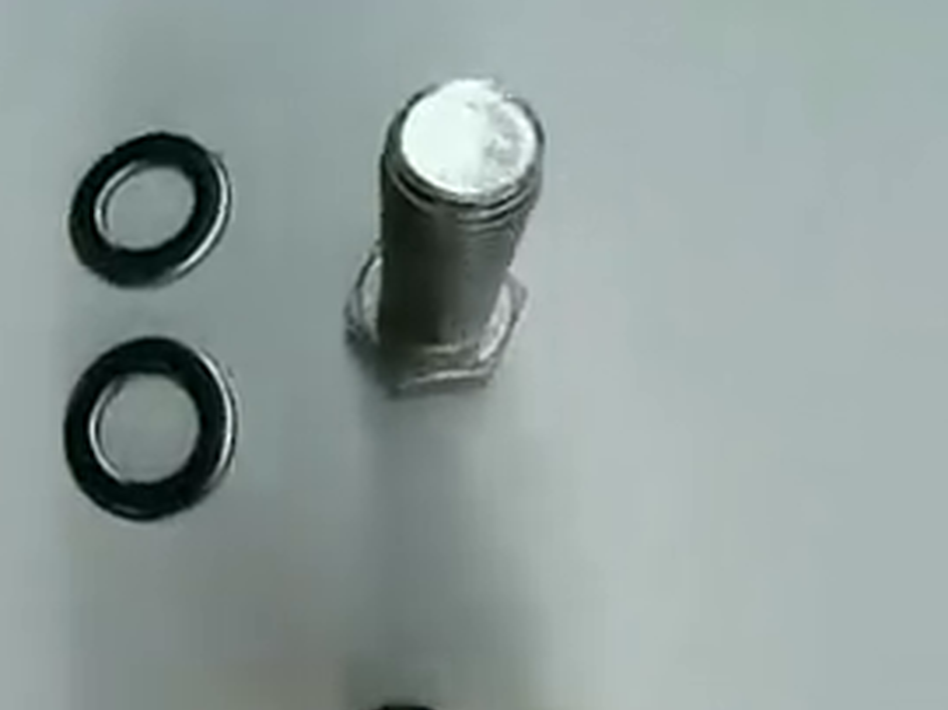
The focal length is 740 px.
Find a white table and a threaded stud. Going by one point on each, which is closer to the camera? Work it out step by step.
White table: at (900, 470), depth ≈ 13.9 cm
Threaded stud: at (453, 225), depth ≈ 8.2 cm
Depths: 8.2 < 13.9
Closer: threaded stud
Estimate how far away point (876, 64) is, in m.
0.160
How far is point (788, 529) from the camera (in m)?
0.137
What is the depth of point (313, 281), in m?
0.146
